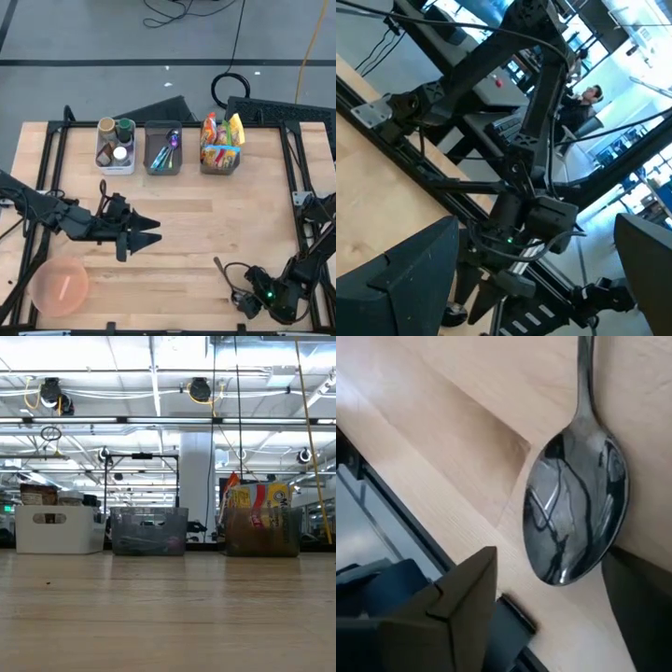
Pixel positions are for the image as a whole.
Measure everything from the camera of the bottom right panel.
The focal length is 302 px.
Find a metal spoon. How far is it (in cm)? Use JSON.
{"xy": [575, 509], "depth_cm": 9.8}
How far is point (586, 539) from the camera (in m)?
0.10
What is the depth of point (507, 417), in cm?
12.1
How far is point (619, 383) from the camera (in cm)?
9.0
